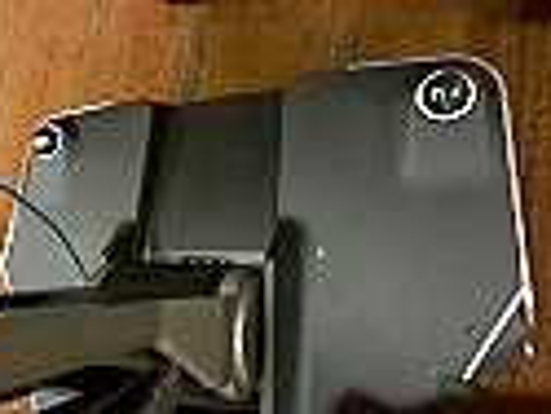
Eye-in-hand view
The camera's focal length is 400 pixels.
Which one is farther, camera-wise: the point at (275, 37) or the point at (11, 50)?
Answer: It would be the point at (11, 50).
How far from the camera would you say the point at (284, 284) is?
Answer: Close to 41.0 cm.
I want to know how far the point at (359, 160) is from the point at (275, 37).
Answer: That's roughly 47.6 cm.
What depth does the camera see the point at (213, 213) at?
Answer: Roughly 49.4 cm.
